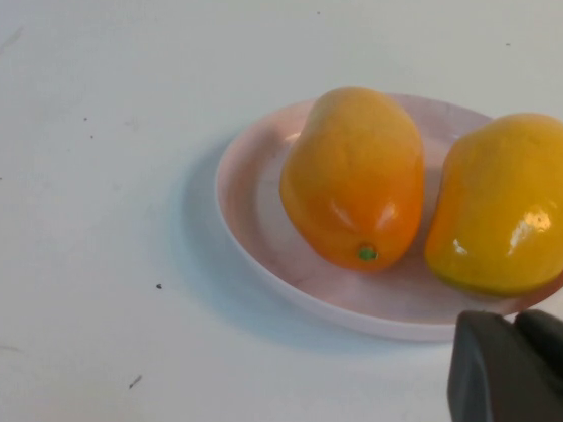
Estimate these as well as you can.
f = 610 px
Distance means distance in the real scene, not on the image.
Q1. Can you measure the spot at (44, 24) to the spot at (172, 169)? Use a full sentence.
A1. The distance from the spot at (44, 24) to the spot at (172, 169) is 223mm.

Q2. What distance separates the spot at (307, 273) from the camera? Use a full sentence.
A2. Seen from the camera, the spot at (307, 273) lies at a depth of 291mm.

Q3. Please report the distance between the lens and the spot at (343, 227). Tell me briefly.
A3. Measured from the camera, the spot at (343, 227) is 252mm away.

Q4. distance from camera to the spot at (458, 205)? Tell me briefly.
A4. From the lens, the spot at (458, 205) is about 267mm away.

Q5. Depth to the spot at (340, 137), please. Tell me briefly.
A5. The spot at (340, 137) sits 274mm from the camera.

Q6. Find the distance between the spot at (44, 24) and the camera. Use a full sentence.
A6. The camera sees the spot at (44, 24) at a depth of 491mm.

